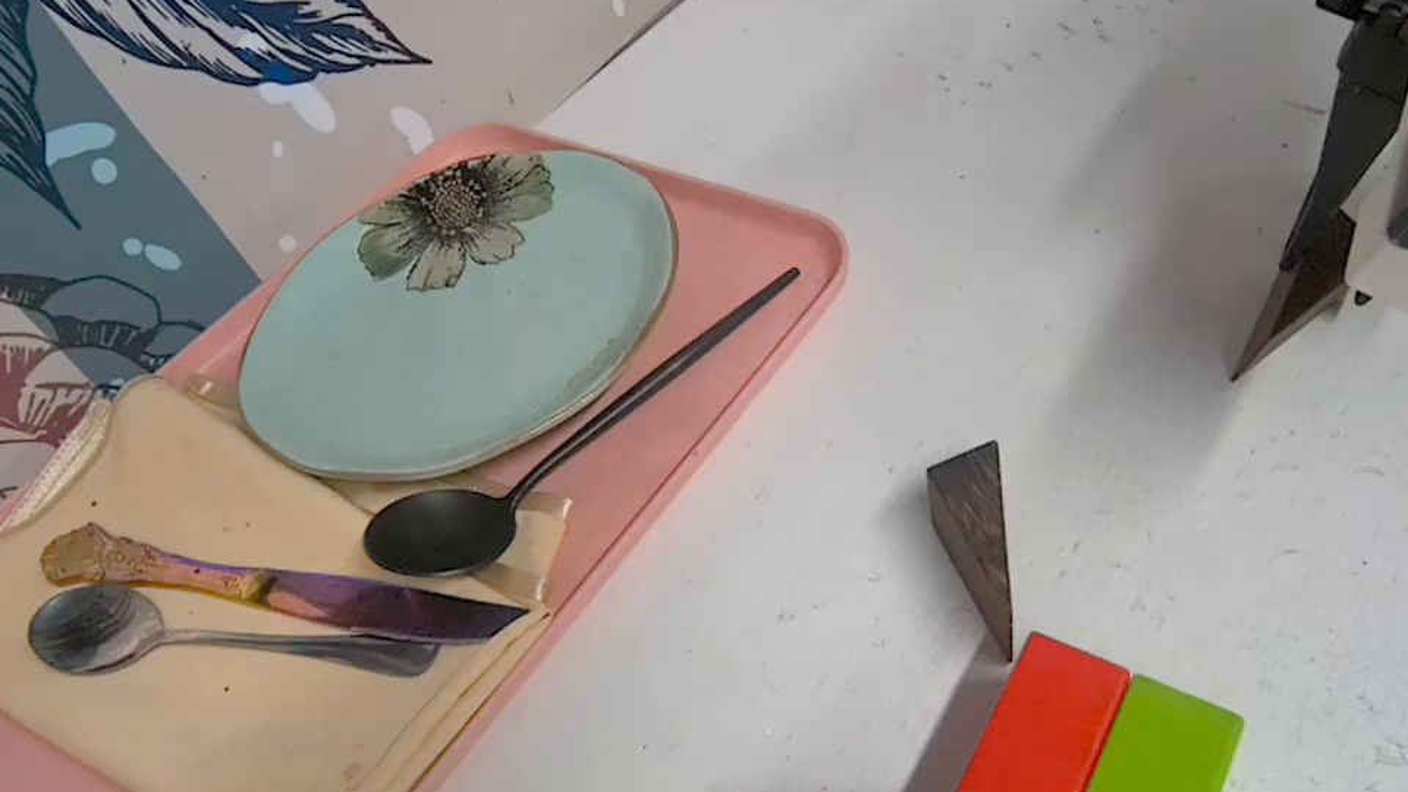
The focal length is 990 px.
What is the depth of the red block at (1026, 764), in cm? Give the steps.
Physical size: about 2.8 cm
Edges: (979, 746), (1084, 788)
Apparent size = sqrt((1084 - 979)^2 + (788 - 746)^2) = 113 px
Distance = focal length * physical size / apparent size = 990 * 2.8 / 113 = 24.5 cm
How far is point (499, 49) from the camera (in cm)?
56.9
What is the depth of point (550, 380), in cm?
41.2
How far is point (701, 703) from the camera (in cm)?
32.5
